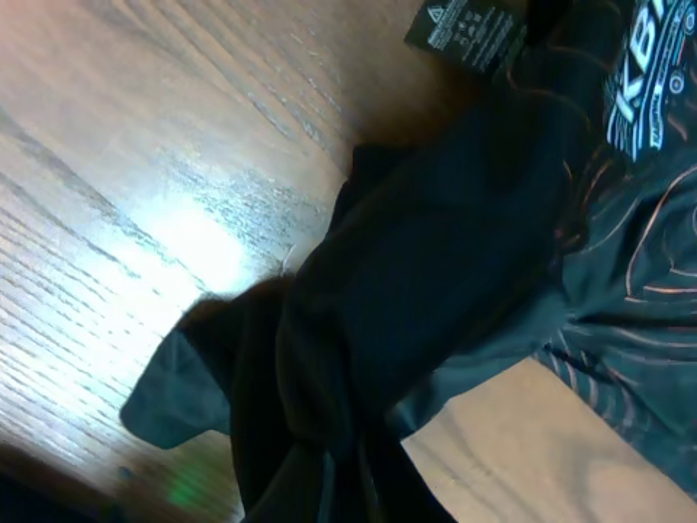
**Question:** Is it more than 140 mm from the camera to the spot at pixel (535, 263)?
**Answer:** Yep.

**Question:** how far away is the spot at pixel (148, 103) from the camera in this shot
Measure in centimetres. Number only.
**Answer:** 19

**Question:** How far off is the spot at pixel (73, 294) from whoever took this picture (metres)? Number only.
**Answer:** 0.20

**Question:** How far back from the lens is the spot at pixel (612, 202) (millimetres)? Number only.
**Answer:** 205

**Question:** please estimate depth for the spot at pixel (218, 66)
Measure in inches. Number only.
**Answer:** 7

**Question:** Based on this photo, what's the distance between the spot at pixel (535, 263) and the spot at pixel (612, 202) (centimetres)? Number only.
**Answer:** 5

